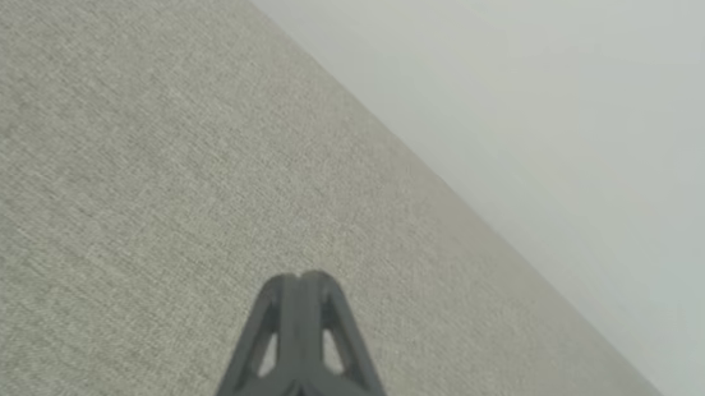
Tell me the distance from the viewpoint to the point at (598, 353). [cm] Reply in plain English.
Looking through the camera, the point at (598, 353) is about 44.2 centimeters away.
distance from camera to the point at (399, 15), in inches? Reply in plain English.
The point at (399, 15) appears at a camera distance of 24.4 inches.
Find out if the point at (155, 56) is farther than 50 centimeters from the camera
No.
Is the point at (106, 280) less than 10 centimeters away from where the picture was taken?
No.
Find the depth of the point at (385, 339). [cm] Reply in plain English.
The point at (385, 339) is at a depth of 27.7 centimeters.
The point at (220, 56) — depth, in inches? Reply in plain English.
In camera coordinates, the point at (220, 56) has a depth of 13.0 inches.
